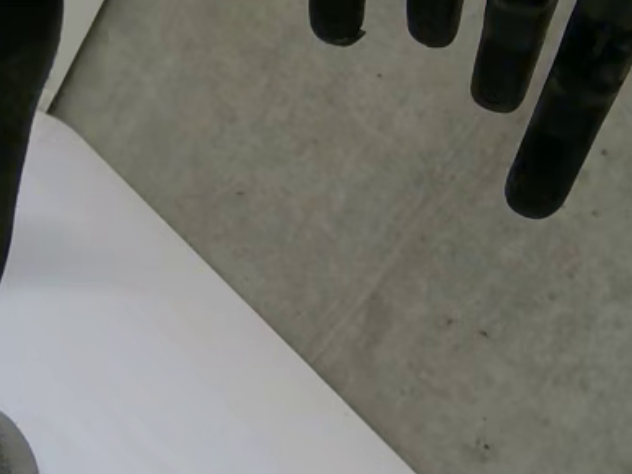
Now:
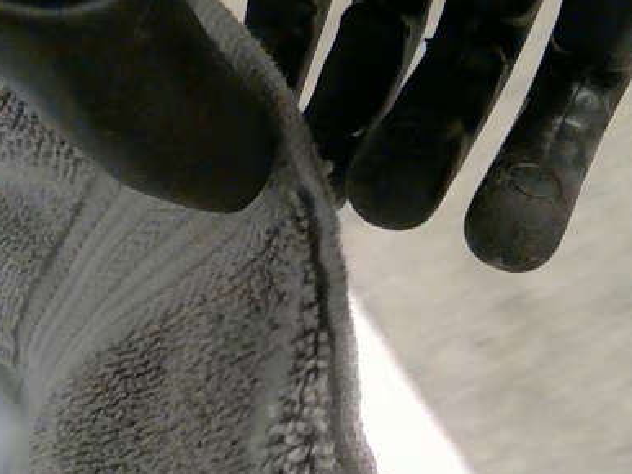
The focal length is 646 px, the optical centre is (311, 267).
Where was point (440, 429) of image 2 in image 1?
out of view
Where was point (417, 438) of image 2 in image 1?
out of view
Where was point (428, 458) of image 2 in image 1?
out of view
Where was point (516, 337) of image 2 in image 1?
out of view
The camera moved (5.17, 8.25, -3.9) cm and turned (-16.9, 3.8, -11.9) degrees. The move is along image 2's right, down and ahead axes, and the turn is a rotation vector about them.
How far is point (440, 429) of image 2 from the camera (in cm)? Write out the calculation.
Same point in image 1: out of view, so can't triangulate
Depth ≈ 75.7 cm
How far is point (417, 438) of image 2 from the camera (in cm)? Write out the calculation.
Same point in image 1: out of view, so can't triangulate
Depth ≈ 70.6 cm
